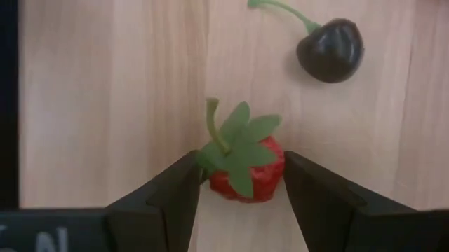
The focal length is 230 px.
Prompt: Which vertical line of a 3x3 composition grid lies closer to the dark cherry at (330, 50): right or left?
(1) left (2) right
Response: (2) right

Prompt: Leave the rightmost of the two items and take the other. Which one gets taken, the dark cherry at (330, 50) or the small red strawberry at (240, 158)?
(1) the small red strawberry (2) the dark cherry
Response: (1) the small red strawberry

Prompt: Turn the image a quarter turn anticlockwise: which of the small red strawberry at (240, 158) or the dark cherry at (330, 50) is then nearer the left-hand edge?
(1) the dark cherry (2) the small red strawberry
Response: (1) the dark cherry

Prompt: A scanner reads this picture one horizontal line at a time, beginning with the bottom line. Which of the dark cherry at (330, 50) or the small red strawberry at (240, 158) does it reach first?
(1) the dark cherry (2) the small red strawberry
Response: (2) the small red strawberry

